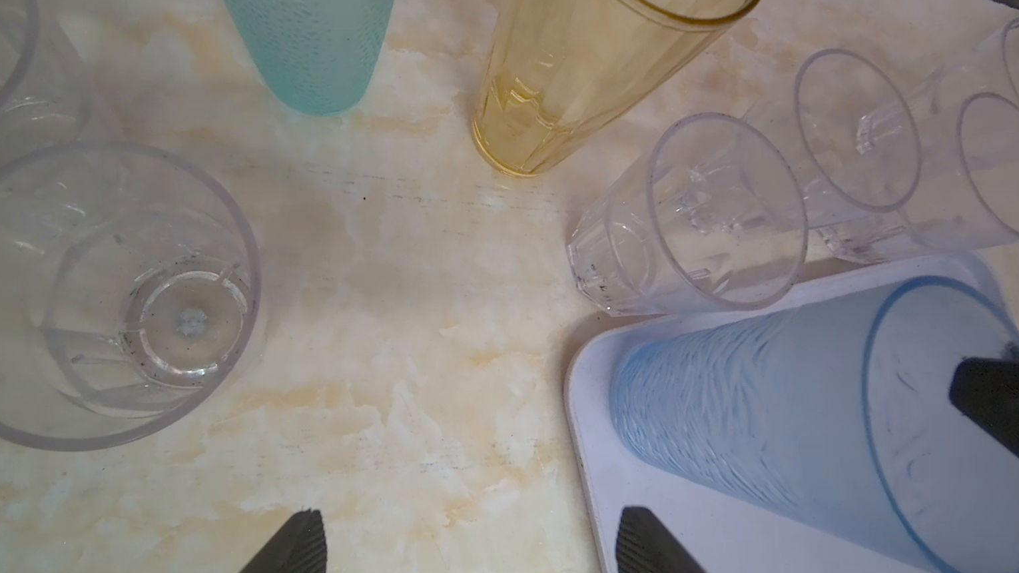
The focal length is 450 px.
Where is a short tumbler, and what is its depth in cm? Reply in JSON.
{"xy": [795, 409], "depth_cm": 13.7}
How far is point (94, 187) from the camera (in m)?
0.143
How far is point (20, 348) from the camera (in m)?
0.140
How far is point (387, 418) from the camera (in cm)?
22.5
